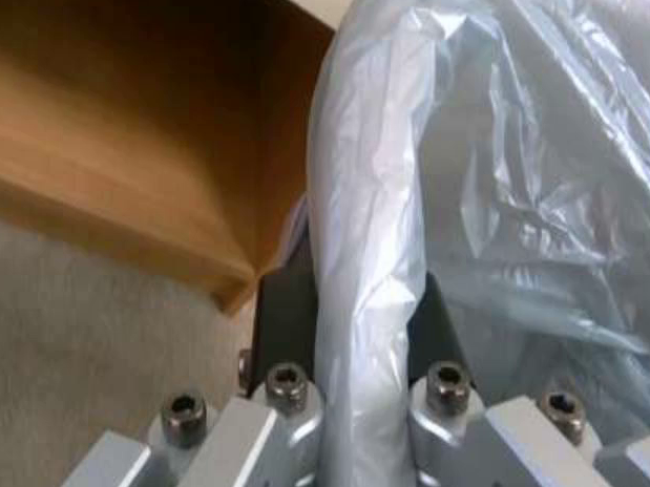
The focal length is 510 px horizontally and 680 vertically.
The estimated depth of pixel x=145, y=402 from the camera is 43 centimeters.
The estimated depth of pixel x=259, y=234 from the camera is 47 centimeters.
The estimated depth of pixel x=44, y=89 from the camera is 40 centimeters.
The estimated depth of pixel x=238, y=24 from the camera is 58 centimeters.
